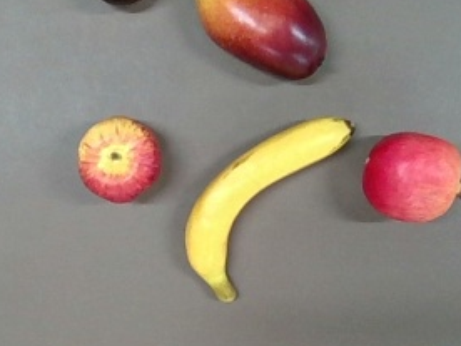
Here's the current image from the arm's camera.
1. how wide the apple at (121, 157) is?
6.8 cm
